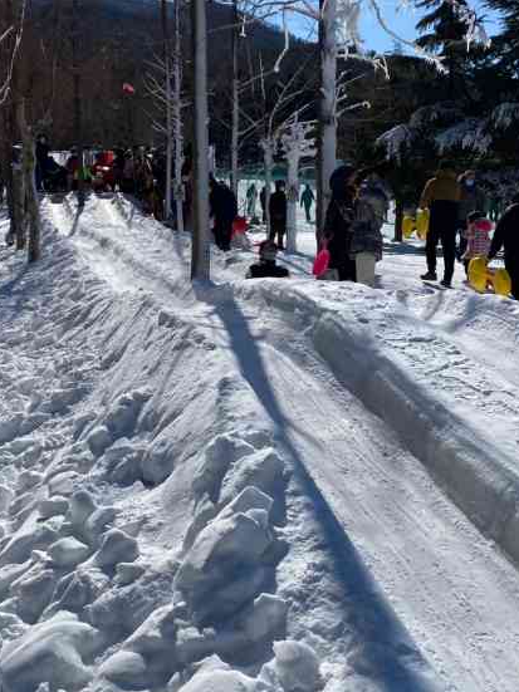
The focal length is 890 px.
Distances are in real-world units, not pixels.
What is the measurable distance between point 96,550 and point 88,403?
2616 millimetres

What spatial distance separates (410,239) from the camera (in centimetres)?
3514

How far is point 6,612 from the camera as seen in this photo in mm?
4066

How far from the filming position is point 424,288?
8.43m

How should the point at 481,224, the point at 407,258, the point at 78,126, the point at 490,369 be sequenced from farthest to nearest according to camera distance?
the point at 78,126
the point at 407,258
the point at 481,224
the point at 490,369

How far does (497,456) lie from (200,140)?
25.4ft

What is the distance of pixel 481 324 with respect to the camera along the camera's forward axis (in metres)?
6.72

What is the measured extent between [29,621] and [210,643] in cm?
119

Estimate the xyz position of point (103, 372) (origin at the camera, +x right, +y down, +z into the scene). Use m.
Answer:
(-1.32, 0.22, 7.47)

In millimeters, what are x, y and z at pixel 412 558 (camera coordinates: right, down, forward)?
(642, 894, 3805)

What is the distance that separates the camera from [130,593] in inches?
147

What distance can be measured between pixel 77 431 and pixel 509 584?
352 centimetres

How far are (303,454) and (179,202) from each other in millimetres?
15467

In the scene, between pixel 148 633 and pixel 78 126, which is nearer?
pixel 148 633

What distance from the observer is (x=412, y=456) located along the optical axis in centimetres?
479

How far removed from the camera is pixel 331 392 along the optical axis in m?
5.71

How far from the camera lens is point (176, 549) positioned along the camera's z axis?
401 cm

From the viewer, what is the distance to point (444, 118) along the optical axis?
31.2 meters

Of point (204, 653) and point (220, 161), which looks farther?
point (220, 161)

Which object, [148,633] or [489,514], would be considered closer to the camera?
[148,633]

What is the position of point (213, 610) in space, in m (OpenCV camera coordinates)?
(-0.18, 1.01, 3.38)

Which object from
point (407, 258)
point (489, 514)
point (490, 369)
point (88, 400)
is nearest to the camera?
point (489, 514)

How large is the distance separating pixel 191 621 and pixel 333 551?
26.0 inches
